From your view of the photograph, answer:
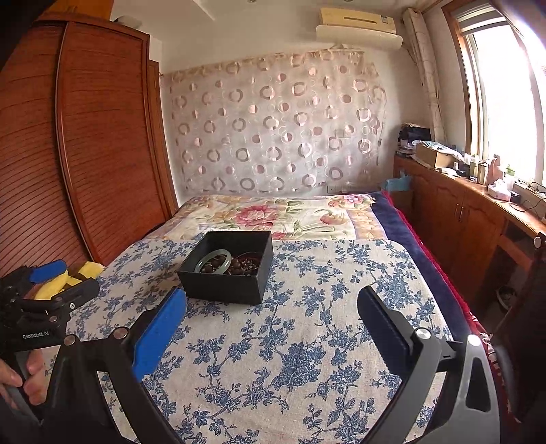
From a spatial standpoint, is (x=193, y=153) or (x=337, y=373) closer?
(x=337, y=373)

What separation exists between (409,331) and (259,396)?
0.625 feet

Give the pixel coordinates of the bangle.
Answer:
(213, 261)

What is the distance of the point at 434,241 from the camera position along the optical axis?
126.0 centimetres

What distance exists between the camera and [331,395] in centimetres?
16.4

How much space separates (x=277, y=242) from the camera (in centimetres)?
45.0

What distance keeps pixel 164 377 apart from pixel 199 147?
228.4 cm

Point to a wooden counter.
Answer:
[477, 218]

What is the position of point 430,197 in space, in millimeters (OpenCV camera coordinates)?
(1258, -259, 1309)

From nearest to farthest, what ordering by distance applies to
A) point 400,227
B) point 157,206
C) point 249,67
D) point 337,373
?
point 337,373 < point 400,227 < point 157,206 < point 249,67

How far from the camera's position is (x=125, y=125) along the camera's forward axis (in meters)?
0.893

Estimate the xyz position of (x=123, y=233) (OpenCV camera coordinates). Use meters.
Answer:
(-0.828, 0.014, 0.966)

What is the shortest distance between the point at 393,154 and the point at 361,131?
443mm

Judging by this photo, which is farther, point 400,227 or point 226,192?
point 226,192

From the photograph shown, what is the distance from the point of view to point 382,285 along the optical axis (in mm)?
300

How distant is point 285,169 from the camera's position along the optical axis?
211.2 cm

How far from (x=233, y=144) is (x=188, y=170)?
613 millimetres

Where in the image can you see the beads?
(247, 265)

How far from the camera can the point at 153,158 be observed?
3.960 ft

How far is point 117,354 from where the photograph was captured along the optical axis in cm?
4.7
